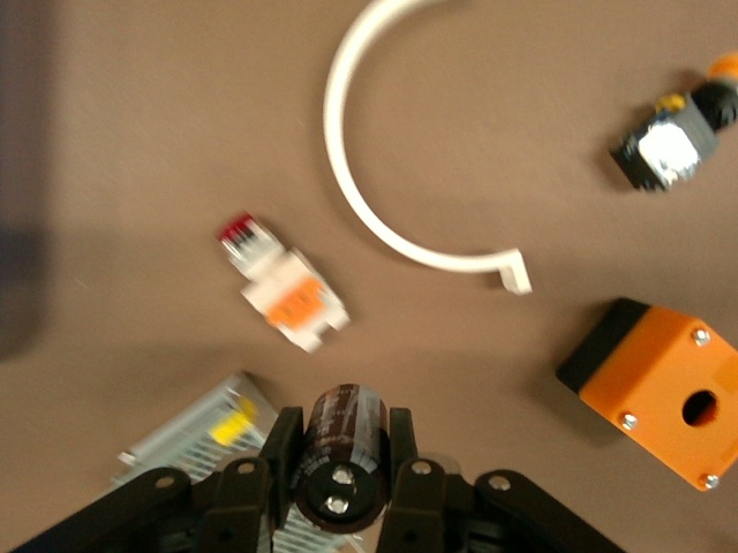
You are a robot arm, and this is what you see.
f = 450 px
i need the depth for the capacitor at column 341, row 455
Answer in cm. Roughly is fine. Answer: 13 cm
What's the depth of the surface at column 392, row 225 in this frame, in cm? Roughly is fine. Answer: 27 cm
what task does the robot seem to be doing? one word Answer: Grasping
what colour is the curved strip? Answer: The curved strip is white.
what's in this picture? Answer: A black gripper holds a brown cylindrical part with two screw terminals above a brown surface with an orange and black box, a curved white strip, a metal-cased unit and a couple of small electrical-looking parts scattered around.
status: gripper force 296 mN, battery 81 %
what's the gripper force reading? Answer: 296 mN
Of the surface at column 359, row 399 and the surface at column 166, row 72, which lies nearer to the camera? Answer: the surface at column 359, row 399
